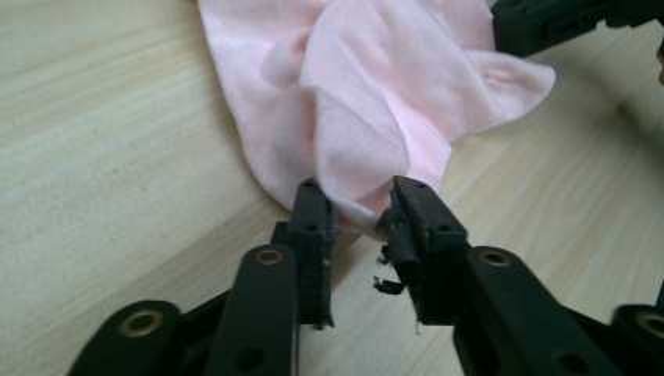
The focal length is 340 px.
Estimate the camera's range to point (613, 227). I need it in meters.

Roughly 0.181m.

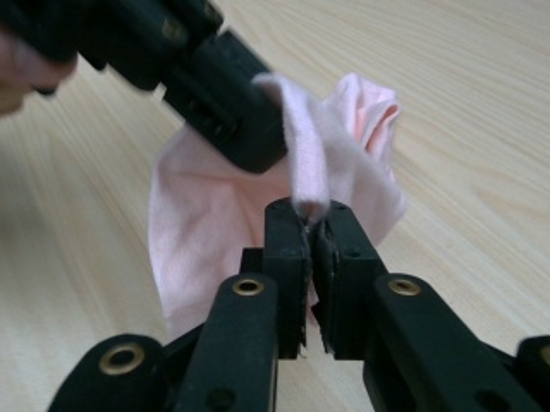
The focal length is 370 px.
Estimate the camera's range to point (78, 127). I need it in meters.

Roughly 0.238m.

